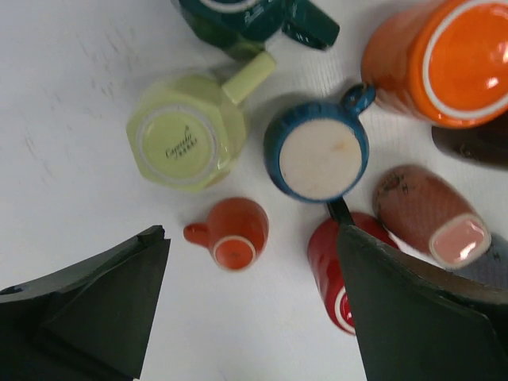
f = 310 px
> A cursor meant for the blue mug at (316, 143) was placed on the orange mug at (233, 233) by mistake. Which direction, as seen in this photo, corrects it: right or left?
Right
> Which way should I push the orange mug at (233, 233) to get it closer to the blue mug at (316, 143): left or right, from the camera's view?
Right
